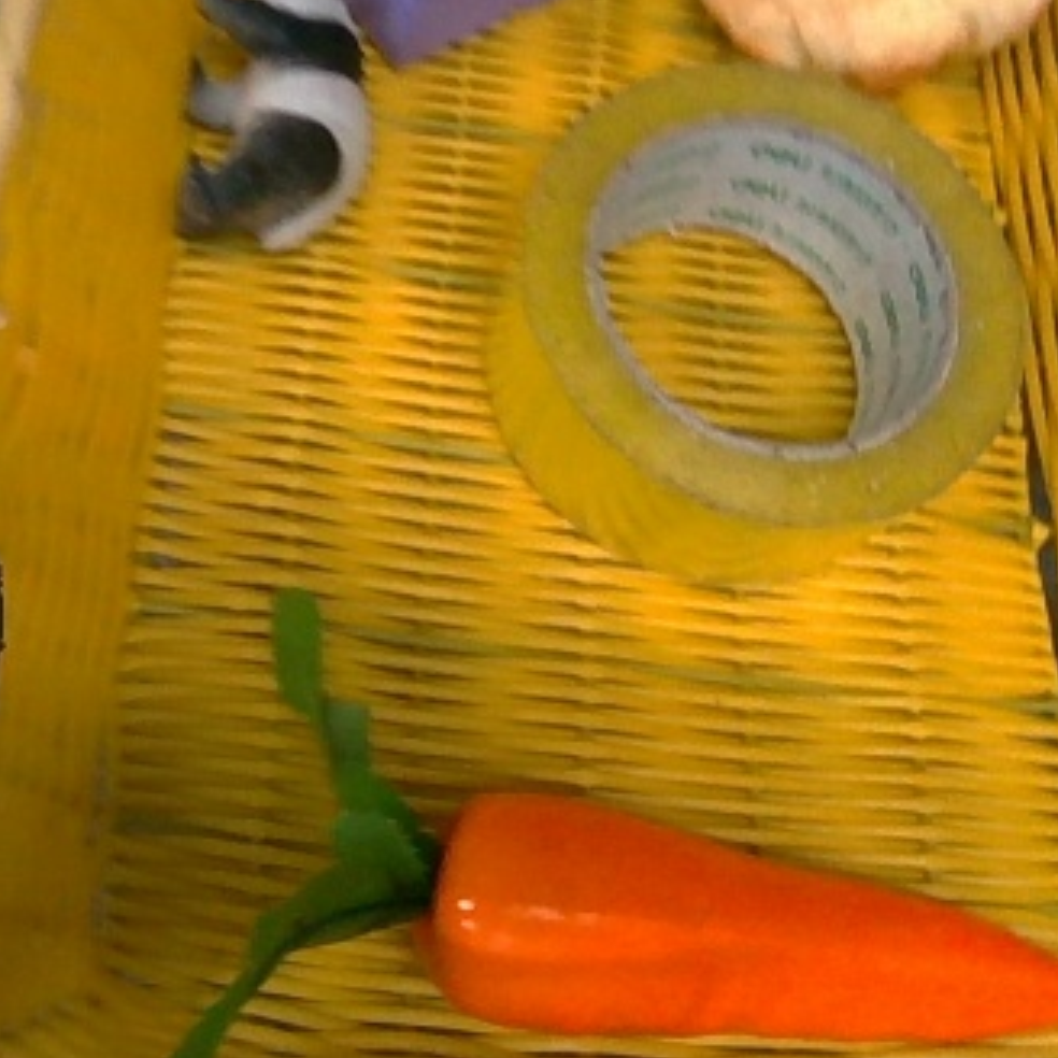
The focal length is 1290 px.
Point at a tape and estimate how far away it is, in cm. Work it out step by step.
Pixel: (785, 159)
Edges: (691, 575), (835, 83)
Size in the image = sqrt((835 - 691)^2 + (575 - 83)^2) = 513 px
Physical size: about 11.6 cm
Distance = focal length * physical size / size in the image = 1290 * 11.6 / 513 = 29.2 cm
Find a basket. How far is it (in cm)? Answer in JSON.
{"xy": [185, 427], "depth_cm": 29.2}
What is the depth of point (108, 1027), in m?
0.227
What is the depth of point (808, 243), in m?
0.316
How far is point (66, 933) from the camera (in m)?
0.236
